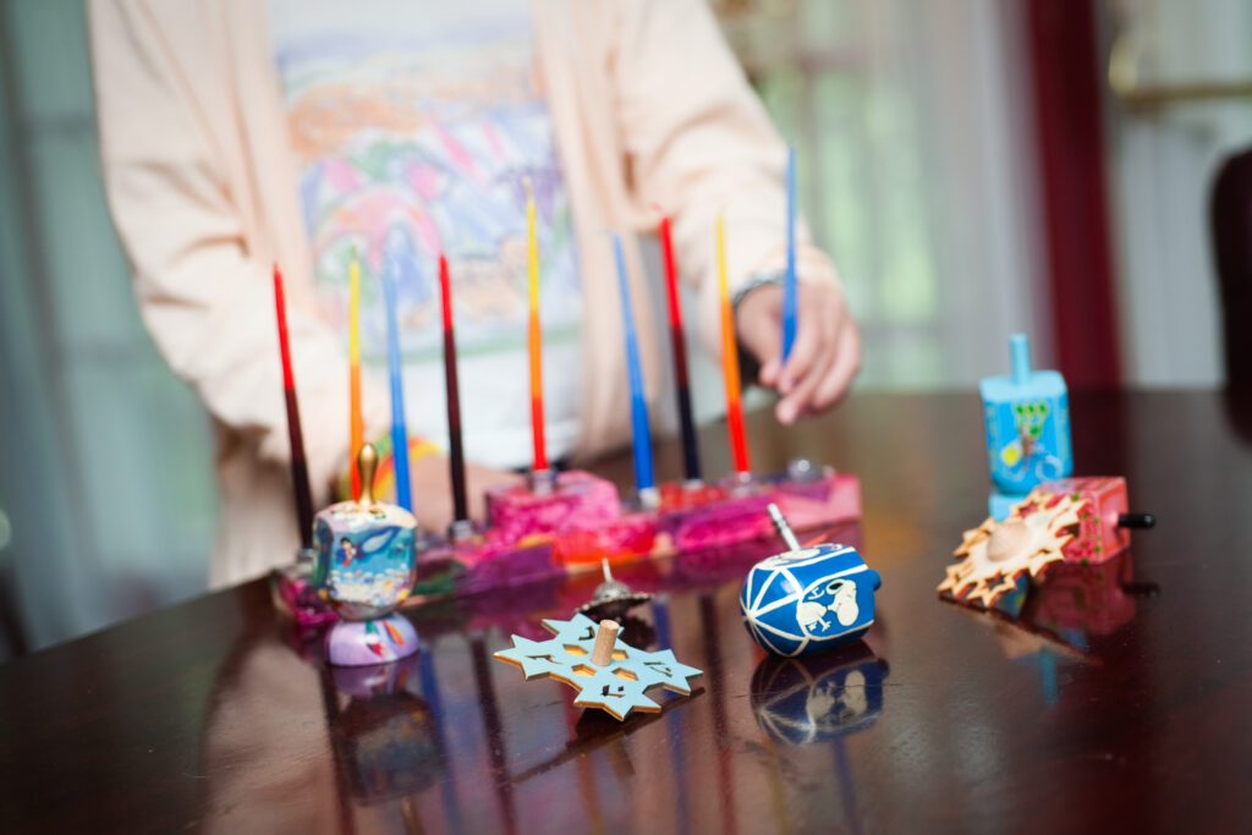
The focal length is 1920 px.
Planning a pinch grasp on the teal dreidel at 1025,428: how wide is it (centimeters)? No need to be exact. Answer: Close to 4 cm.
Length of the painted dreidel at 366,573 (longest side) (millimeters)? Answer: 84 mm.
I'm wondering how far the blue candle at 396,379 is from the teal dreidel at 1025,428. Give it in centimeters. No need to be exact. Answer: Straight line: 28 cm.
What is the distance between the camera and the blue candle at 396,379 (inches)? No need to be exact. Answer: The depth is 33 in.
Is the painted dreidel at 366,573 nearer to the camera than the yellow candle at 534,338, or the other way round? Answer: The painted dreidel is nearer.
